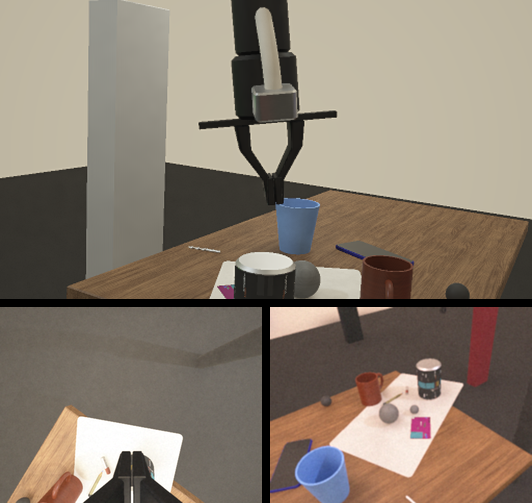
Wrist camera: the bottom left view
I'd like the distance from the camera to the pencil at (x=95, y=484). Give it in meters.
~0.342 m
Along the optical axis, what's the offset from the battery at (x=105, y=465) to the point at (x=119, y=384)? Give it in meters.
~0.732 m
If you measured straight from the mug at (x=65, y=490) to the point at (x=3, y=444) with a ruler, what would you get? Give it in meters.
~1.469 m
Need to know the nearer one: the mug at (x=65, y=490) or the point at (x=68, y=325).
the mug at (x=65, y=490)
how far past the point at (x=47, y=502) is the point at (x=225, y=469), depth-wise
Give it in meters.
~0.792 m
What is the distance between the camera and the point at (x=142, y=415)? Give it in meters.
~1.077 m
